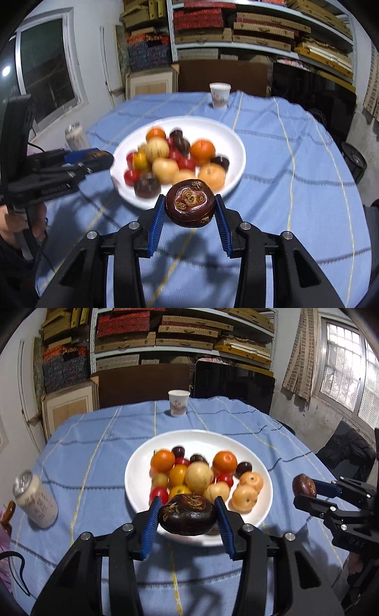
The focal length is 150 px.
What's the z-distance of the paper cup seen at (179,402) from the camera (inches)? 17.5 in
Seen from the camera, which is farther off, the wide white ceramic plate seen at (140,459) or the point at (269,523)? the wide white ceramic plate seen at (140,459)
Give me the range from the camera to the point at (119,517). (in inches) 7.8 in
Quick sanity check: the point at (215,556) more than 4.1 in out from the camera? yes
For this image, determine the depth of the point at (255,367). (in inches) 46.6 in
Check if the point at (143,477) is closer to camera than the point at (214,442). yes
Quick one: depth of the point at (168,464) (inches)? 9.2 in
